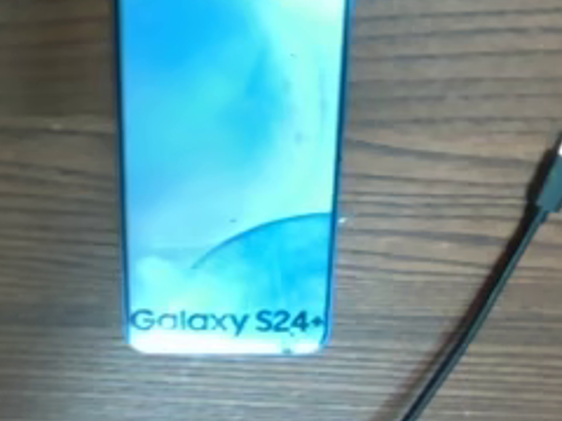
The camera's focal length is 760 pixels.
Operator: closest to cam between the surface at (361, 401) and the surface at (38, 125)?
Robot: The surface at (38, 125).
Operator: The surface at (277, 249): less than 5 in from camera? Yes or no?
Robot: No.
Operator: From the camera, how far is the surface at (523, 321)?
Robot: 11.9 in.
Operator: closer one? the surface at (209, 125) / the surface at (298, 361)
Robot: The surface at (209, 125).
Operator: Is the surface at (289, 263) more than 5.1 in from where the picture was taken? Yes or no?
Robot: Yes.
